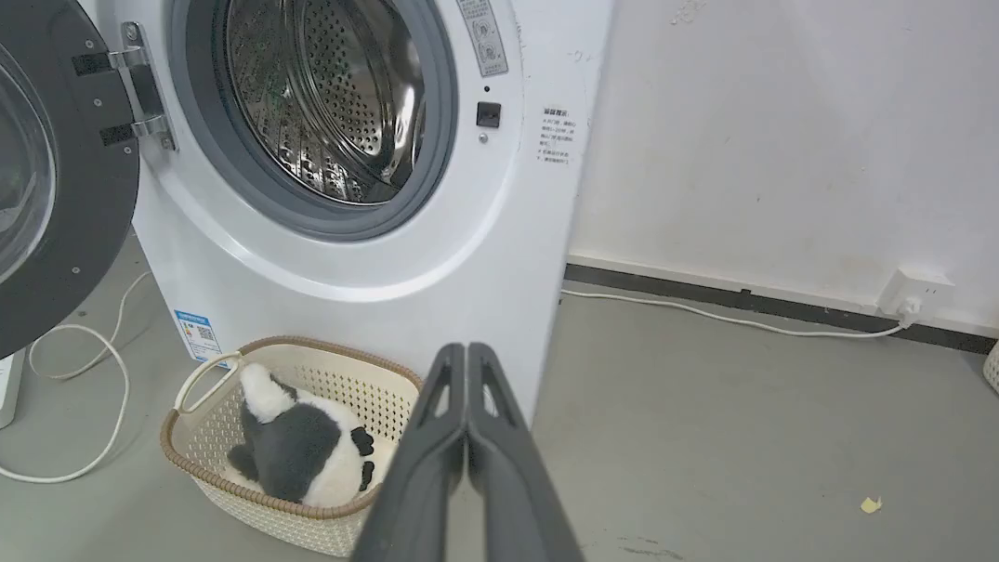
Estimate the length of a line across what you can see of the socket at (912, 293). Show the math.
Real span ~ 12.0 cm
Opposite edges: (884, 288), (949, 301)
Span in pixels = sqrt((949 - 884)**2 + (301 - 288)**2) = 66 px
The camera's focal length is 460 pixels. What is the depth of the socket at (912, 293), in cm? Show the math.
Depth = focal length * real span / span in pixels = 460 * 12.0 / 66 = 83.6 cm
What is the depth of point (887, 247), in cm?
85.6
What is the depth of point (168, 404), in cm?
77.1
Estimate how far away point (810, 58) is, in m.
0.726
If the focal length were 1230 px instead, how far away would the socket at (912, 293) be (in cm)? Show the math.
Depth = focal length * real span / span in pixels = 1230 * 12.0 / 66 = 223.6 cm
